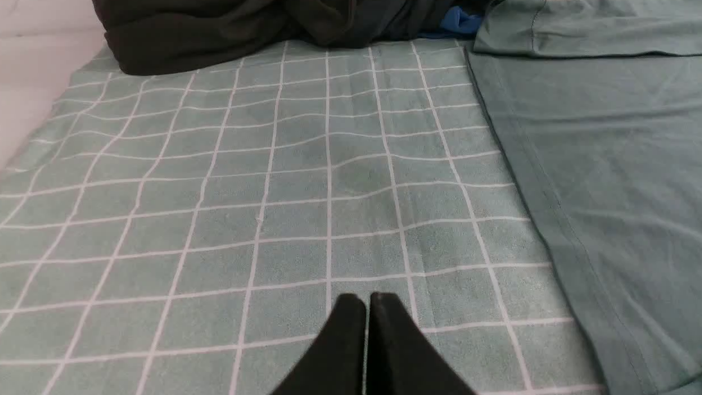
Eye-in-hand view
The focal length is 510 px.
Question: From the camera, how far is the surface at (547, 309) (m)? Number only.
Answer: 0.269

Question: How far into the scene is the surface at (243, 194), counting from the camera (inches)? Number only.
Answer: 14.7

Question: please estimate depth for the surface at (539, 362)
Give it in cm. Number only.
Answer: 24.5

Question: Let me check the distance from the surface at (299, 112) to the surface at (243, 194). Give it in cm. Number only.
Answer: 11.7

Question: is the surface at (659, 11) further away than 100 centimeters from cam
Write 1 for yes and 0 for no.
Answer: 0

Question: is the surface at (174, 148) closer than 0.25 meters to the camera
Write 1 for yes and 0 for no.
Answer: 0

